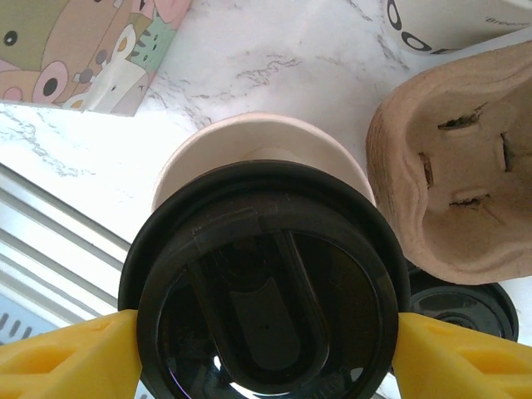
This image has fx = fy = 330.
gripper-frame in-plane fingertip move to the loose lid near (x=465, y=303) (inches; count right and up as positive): 4.6, -2.5
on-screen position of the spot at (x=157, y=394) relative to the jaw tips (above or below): below
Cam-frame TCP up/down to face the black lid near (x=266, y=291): up
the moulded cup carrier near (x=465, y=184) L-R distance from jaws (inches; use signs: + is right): 4.5
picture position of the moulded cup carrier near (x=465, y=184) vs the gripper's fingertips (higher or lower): higher
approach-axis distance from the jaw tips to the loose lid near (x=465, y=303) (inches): 3.1
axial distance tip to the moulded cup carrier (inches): 4.2
